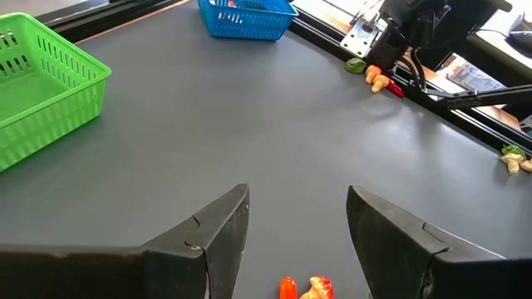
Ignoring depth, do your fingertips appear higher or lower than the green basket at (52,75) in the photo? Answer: lower
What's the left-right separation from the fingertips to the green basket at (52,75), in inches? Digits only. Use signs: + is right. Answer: -9.3
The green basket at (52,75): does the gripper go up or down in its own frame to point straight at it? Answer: up
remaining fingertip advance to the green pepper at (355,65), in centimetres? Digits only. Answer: 41.4
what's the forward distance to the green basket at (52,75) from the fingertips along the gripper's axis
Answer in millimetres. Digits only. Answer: 191
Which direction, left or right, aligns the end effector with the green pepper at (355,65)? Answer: right
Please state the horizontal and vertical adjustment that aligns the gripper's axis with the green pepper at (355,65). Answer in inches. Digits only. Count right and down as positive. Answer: [5.7, -1.5]
